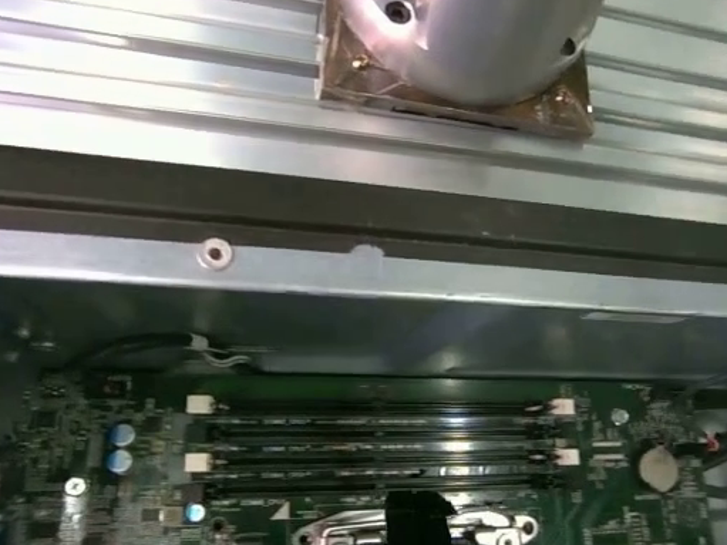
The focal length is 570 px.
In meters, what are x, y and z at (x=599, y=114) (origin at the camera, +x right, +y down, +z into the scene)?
(0.142, -0.095, 0.339)

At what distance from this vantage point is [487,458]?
0.769 ft

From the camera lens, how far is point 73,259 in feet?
0.26

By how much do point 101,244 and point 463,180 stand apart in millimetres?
247

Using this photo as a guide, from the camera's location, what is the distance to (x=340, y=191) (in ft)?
0.29

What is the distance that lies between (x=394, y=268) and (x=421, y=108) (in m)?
0.23

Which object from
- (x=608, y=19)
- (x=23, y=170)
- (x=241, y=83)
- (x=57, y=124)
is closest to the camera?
(x=23, y=170)

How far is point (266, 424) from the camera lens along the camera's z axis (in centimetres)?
21.9

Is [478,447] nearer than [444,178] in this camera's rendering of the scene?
Yes

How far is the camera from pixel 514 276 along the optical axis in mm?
94

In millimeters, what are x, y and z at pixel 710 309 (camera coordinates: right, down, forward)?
(64, 7, 102)

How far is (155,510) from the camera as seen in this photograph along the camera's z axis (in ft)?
0.66

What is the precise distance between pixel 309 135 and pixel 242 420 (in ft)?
0.49

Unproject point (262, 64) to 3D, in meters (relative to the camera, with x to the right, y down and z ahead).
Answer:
(-0.052, -0.107, 0.298)

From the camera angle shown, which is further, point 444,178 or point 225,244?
point 444,178

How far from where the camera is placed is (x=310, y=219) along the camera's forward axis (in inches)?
3.47

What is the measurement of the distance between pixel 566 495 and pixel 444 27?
223 millimetres

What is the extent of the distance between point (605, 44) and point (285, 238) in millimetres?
342

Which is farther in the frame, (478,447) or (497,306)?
(478,447)

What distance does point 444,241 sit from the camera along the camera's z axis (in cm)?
9.3

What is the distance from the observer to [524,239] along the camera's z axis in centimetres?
9.5

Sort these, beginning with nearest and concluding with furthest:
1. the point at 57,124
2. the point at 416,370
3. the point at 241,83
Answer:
the point at 416,370 < the point at 57,124 < the point at 241,83

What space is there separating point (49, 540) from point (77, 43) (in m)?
0.22
